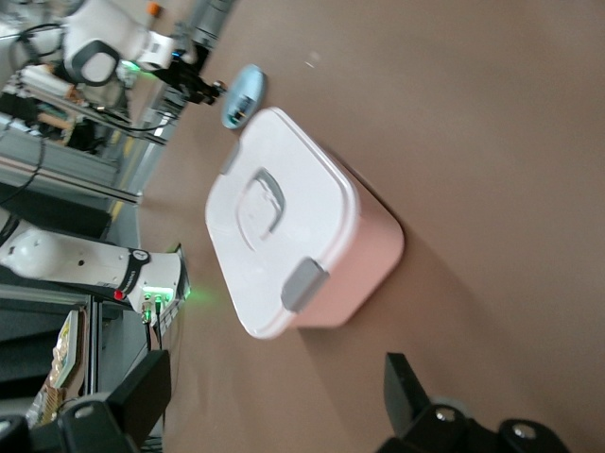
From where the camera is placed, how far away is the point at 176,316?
3.231 feet

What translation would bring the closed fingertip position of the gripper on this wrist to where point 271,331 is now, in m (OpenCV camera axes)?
(-0.029, 0.065, 0.275)

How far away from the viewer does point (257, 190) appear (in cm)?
52.8

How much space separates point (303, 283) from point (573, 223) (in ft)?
0.918

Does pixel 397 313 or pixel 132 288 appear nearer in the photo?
pixel 397 313

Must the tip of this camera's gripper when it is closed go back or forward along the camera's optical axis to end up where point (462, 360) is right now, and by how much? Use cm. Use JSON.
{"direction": "forward", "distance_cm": 24.3}

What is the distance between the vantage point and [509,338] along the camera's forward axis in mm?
377

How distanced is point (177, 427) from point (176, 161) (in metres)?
0.870

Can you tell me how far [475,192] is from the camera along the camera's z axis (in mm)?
447

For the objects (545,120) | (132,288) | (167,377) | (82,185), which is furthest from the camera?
(82,185)

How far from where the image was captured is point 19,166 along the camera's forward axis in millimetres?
1303

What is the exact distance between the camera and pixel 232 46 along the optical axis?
3.926 feet

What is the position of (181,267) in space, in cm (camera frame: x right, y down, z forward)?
(-35.1, 11.3, 103.6)

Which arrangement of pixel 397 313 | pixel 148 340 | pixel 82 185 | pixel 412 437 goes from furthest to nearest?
pixel 82 185 > pixel 148 340 > pixel 397 313 > pixel 412 437

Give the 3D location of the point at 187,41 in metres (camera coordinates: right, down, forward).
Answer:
(-0.279, -0.444, 0.866)

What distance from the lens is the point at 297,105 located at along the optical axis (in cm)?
80.2

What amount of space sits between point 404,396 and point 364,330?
411 mm

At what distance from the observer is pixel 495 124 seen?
449 mm

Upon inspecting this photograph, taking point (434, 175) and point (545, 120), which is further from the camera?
point (434, 175)

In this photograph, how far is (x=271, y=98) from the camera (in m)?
0.901

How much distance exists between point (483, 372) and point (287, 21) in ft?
3.013

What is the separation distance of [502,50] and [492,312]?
0.334 meters

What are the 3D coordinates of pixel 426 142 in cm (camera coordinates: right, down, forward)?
(17.4, -12.3, 51.9)

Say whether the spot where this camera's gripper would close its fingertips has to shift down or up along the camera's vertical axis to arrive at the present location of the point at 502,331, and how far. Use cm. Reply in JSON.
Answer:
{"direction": "down", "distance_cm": 5.0}

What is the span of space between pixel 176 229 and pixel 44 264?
15.84 inches

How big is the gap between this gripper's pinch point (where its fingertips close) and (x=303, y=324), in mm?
312
